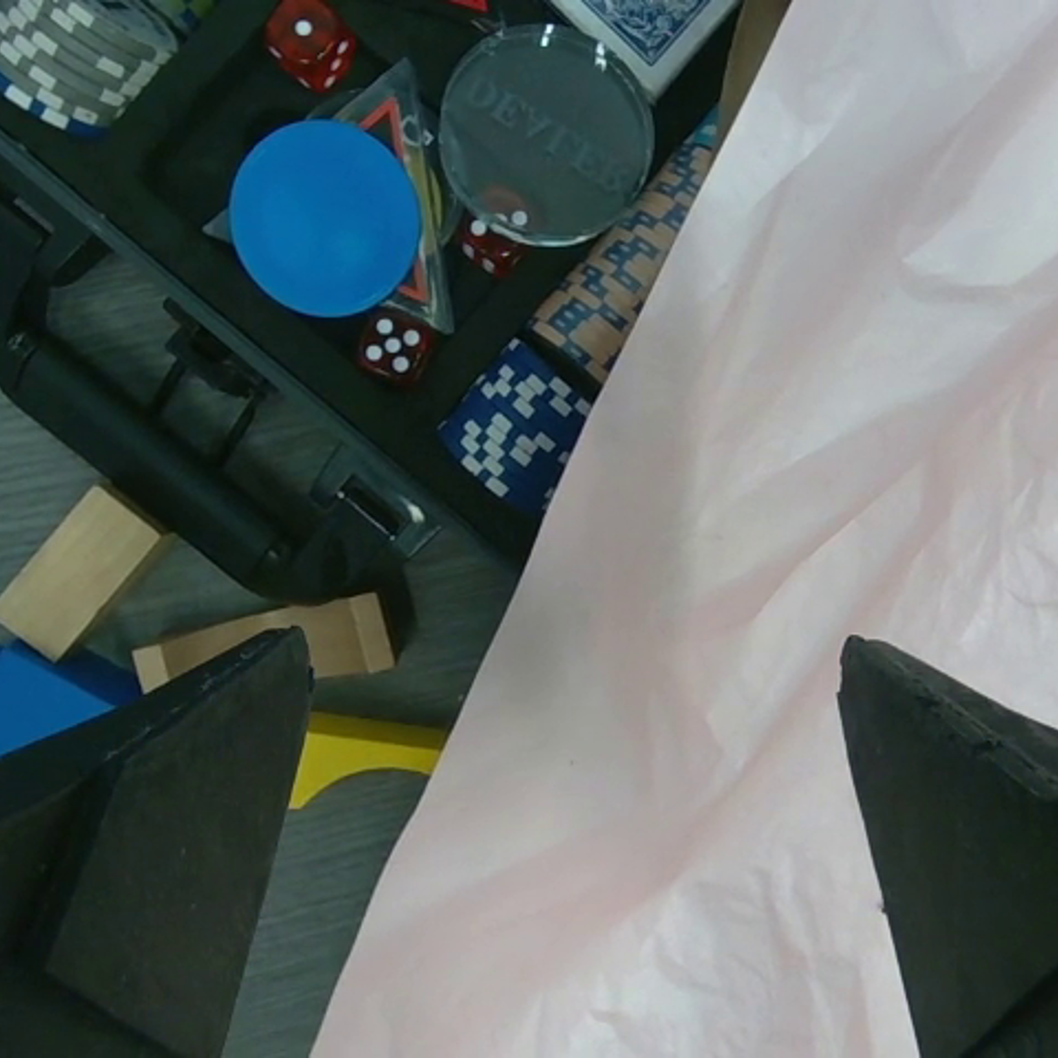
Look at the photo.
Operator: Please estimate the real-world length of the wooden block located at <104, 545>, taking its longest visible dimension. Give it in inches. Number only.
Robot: 2.0
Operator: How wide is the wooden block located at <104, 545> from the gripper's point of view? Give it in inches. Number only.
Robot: 1.0
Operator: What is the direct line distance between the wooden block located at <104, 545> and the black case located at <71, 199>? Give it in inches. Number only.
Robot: 3.8
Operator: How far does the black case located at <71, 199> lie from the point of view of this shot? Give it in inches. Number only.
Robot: 9.7
